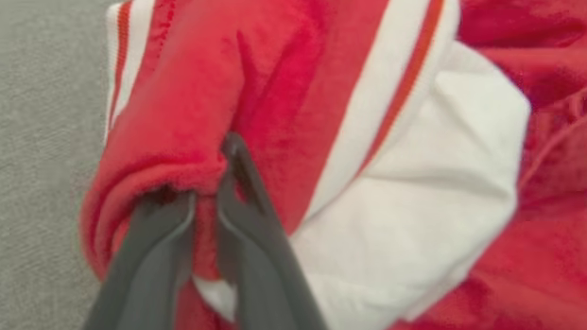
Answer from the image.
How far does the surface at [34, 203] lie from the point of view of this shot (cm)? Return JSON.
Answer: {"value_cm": 18.2}
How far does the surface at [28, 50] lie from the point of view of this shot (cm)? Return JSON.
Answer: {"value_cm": 22.8}
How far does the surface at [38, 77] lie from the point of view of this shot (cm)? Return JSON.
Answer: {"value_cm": 21.8}
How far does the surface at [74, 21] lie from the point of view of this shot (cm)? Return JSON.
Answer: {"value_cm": 24.6}
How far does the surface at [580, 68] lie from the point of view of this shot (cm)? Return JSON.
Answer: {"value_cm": 16.1}
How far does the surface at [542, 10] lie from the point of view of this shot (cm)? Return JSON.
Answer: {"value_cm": 17.6}
